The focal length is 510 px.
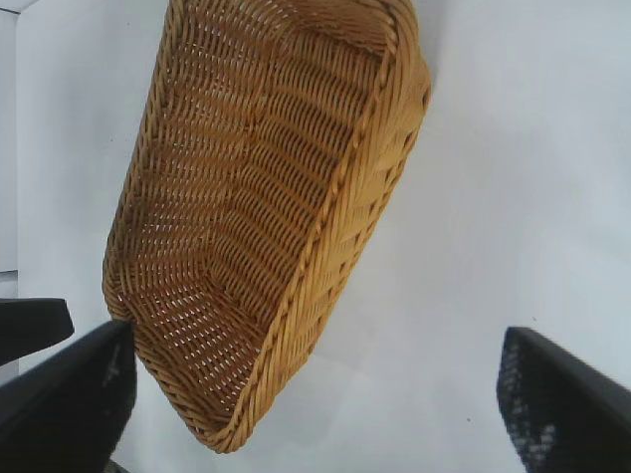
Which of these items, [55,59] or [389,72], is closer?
[389,72]

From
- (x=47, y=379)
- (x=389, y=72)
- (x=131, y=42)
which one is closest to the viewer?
(x=47, y=379)

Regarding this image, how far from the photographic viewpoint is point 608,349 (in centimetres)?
25.8

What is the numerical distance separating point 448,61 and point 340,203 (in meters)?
0.125

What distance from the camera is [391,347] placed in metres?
0.336

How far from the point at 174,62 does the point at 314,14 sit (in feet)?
0.316

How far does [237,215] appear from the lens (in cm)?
41.0

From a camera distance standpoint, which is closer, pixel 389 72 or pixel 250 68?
pixel 389 72

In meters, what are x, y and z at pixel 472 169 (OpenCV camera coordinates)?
(0.091, -0.039, 0.294)

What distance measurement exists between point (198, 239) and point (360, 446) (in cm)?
19.9

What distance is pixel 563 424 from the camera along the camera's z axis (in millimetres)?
95

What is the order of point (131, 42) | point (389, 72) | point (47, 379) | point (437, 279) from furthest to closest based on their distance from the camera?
point (131, 42)
point (437, 279)
point (389, 72)
point (47, 379)

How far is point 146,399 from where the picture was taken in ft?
1.707

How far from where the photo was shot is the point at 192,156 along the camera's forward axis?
37.4cm

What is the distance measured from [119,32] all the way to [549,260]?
1.487 ft

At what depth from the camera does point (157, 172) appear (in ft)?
1.190

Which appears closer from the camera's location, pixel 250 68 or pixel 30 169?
pixel 250 68

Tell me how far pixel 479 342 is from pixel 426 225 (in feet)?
0.247

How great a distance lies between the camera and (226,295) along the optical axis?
0.419 metres

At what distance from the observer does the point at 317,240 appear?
0.248 meters

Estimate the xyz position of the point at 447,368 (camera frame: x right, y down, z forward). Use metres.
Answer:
(0.081, 0.081, 0.313)

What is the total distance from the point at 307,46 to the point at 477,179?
6.19 inches

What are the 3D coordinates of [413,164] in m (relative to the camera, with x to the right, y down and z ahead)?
(0.061, -0.045, 0.315)
